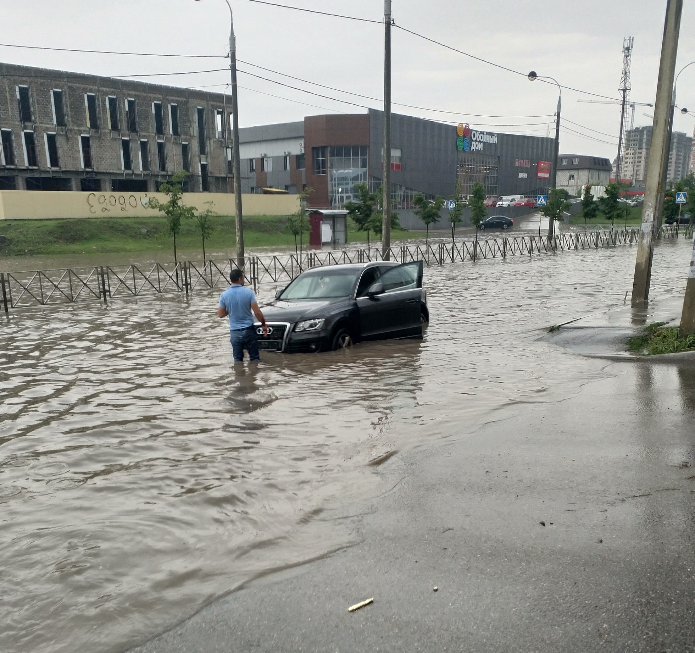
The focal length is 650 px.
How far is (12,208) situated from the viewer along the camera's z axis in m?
39.5

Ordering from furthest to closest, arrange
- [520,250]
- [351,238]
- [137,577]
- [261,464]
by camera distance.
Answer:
[351,238], [520,250], [261,464], [137,577]

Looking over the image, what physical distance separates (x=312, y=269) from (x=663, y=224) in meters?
51.7

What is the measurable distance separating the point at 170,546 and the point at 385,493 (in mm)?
1570

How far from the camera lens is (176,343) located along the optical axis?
11.8 metres

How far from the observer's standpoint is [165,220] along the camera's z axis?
4456 cm

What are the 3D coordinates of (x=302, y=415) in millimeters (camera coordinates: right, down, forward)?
(-484, 971, 7083)

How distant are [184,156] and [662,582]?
62147 millimetres

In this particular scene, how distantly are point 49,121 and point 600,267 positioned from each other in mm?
44450

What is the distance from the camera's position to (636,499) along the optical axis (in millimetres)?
4416

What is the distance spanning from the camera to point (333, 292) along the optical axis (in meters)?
10.8

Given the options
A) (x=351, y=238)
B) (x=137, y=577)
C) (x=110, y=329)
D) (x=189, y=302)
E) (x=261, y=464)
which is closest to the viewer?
(x=137, y=577)

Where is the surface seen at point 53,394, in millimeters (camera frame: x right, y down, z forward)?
(-3731, 867, 8279)

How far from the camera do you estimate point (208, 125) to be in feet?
202

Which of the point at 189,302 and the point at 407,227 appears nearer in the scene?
the point at 189,302

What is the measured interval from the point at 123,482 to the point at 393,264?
761cm

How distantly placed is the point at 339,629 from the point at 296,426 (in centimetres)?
360

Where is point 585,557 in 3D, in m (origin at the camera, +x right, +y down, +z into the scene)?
(1.36, 1.31, 3.69)

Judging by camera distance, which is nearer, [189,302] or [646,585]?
[646,585]

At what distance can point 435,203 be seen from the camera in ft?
141

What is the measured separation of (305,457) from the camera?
5.79 m

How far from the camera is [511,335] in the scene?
11763mm
